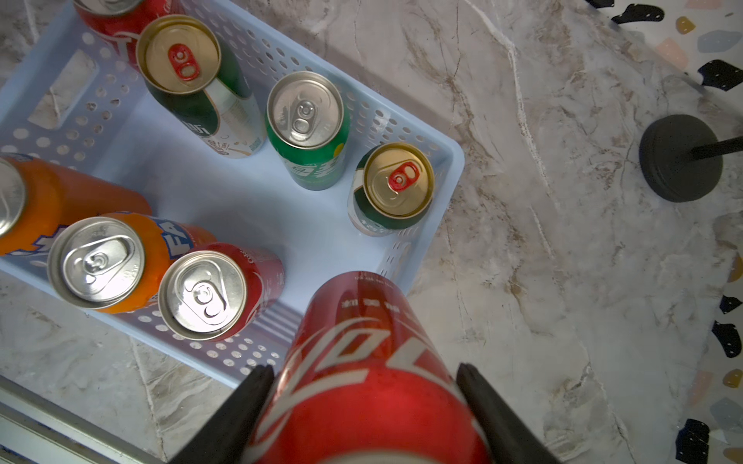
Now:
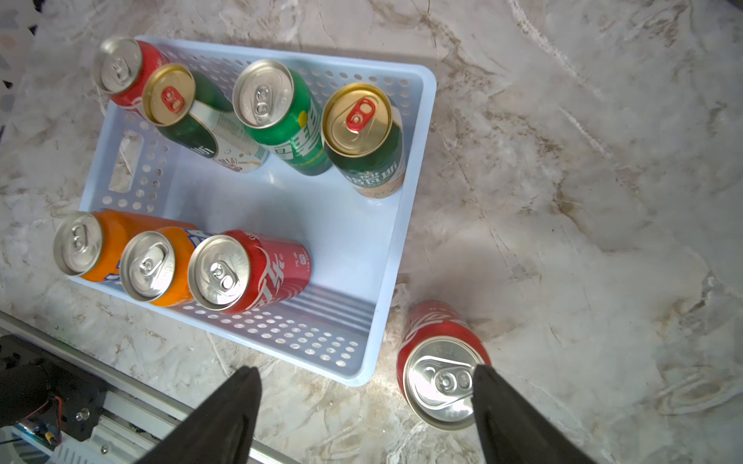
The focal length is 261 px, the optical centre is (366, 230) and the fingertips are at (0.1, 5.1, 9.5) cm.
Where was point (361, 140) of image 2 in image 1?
[397, 201]
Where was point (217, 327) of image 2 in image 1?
[165, 343]
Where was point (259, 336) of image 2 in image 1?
[219, 362]
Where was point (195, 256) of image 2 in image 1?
[176, 269]
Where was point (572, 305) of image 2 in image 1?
[501, 370]
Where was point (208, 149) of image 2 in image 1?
[204, 129]
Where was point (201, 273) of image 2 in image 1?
[177, 289]
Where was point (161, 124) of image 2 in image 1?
[159, 86]
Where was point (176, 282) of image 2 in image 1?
[137, 292]
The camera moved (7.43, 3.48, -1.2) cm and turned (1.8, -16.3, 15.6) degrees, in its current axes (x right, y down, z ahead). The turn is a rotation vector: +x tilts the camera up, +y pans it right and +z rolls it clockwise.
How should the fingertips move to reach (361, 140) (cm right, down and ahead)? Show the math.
In image 1: (397, 201)
Lens distortion: small
With the camera's turn undone = (397, 201) rotated by (-1.8, 16.3, -15.6) degrees = (467, 189)
Disparity in x = 467 − 361 = 106 px
Pixels from centre = 467 − 366 = 101 px
Depth = (focal length × move right − pixels from centre × move ahead) ÷ disparity = (261 × 7.43 − 101 × (-1.2)) ÷ 106 = (1939.23 − (-121.2)) ÷ 106 = 2060.43 ÷ 106 = 19.4 cm
Right of the camera ≈ -0.4 cm
Down from the camera ≈ -6.3 cm
From the fingertips = (right, down, depth) − fingertips = (-0.4, -6.3, 19.4) − (0.1, 5.1, 9.5) = (-0.5, -11.4, 9.9) cm
Between the fingers? no
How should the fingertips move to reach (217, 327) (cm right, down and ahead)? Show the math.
In image 1: (165, 343)
Lens distortion: small
With the camera's turn undone = (165, 343) rotated by (-1.8, 16.3, -15.6) degrees = (293, 371)
Disparity in x = 293 − 217 = 76 px
Pixels from centre = 293 − 366 = -73 px
Depth = (focal length × move right − pixels from centre × move ahead) ÷ disparity = (261 × 7.43 − (-73) × (-1.2)) ÷ 76 = (1939.23 − 87.6) ÷ 76 = 1851.63 ÷ 76 = 24.4 cm
Right of the camera ≈ -14.0 cm
Down from the camera ≈ 8.4 cm
From the fingertips = (right, down, depth) − fingertips = (-14.0, 8.4, 24.4) − (0.1, 5.1, 9.5) = (-14.1, 3.3, 14.9) cm
Between the fingers? no
